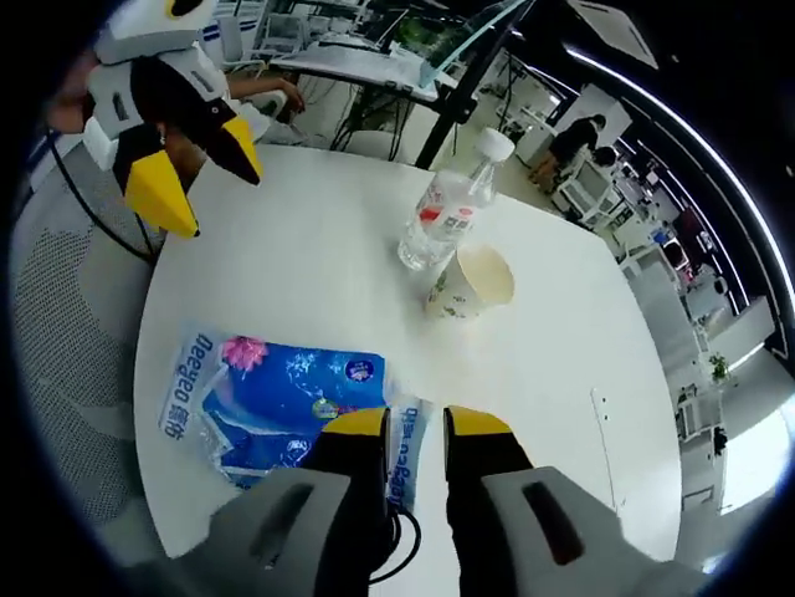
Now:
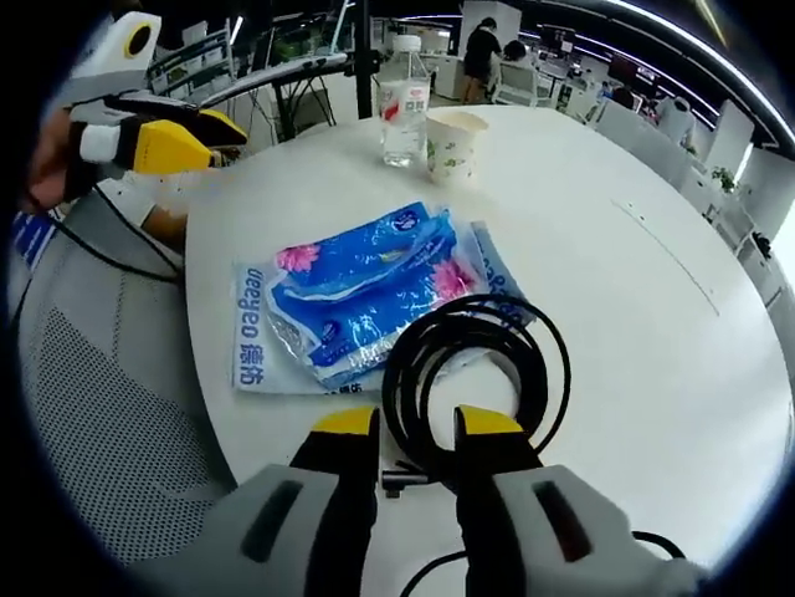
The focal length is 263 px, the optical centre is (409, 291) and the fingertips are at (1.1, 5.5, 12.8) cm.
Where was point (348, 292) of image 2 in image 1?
[267, 433]
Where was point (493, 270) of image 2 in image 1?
[406, 459]
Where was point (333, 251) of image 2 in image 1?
[278, 364]
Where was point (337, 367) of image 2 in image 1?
[242, 471]
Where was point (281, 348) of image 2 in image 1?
[199, 440]
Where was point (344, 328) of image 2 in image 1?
[255, 451]
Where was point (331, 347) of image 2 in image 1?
[241, 454]
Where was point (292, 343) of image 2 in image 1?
[209, 444]
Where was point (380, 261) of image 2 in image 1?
[311, 410]
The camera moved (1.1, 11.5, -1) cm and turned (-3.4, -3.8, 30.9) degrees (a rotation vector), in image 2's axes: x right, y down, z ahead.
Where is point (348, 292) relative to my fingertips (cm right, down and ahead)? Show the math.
Same point in image 1: (267, 433)
Lens distortion: too large to triangulate
Estimated depth: about 15.3 cm
Right of the camera = (x - centre x) * depth / focal length = (348 - 409) * 15.3 / 263 = -3.5 cm
Down from the camera = (y - centre y) * depth / focal length = (292 - 291) * 15.3 / 263 = 0.1 cm
From the fingertips = (right, down, depth) - fingertips = (-3.5, 0.1, 15.3) - (1.1, 5.5, 12.8) = (-4.6, -5.4, 2.5) cm
If I closed now, would that point be between the fingertips? no
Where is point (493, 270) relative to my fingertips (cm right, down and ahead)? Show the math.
Same point in image 1: (406, 459)
Lens distortion: too large to triangulate
Estimated depth: about 18.2 cm
Right of the camera: about 6.1 cm
Down from the camera: about -1.5 cm
From the fingertips = (right, down, depth) - fingertips = (6.1, -1.5, 18.2) - (1.1, 5.5, 12.8) = (5.0, -7.0, 5.4) cm
If I closed now, would that point be between the fingertips? no
